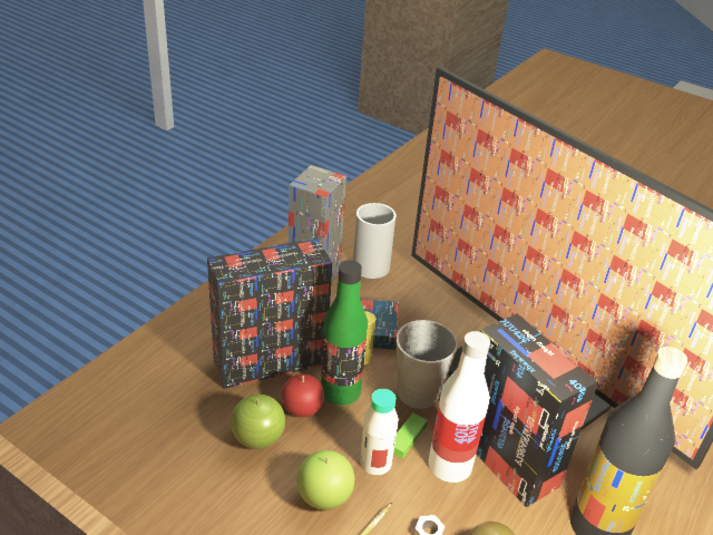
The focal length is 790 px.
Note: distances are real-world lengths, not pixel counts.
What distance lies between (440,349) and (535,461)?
23.2cm

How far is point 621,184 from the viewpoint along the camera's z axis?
93.5 cm

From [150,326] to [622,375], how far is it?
70.7 cm

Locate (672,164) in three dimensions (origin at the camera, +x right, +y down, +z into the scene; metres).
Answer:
(0.705, -0.230, 1.771)

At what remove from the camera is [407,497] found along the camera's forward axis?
40.56 inches

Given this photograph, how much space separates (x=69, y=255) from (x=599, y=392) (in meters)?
1.810

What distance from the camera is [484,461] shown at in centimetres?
108.1

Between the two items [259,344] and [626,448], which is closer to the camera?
[626,448]

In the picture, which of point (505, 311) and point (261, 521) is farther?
point (505, 311)

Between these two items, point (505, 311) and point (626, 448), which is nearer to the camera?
point (626, 448)

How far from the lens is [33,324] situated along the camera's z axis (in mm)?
2171

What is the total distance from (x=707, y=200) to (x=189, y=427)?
3.858 feet

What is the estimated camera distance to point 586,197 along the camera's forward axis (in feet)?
3.223

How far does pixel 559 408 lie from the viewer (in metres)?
0.913

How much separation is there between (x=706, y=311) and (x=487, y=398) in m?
0.273

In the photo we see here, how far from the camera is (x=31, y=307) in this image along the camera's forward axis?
7.304ft

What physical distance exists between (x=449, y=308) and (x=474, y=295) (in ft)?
0.384

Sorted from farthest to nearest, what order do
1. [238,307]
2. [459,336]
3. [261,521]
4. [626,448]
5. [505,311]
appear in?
1. [459,336]
2. [505,311]
3. [238,307]
4. [261,521]
5. [626,448]

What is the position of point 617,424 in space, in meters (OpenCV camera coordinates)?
(0.293, 0.175, 0.889)

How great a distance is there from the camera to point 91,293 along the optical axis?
2.287m

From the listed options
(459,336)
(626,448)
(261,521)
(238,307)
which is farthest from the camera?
(459,336)

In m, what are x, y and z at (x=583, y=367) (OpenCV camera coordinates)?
(0.312, 0.137, 1.091)

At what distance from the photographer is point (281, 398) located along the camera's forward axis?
3.664ft
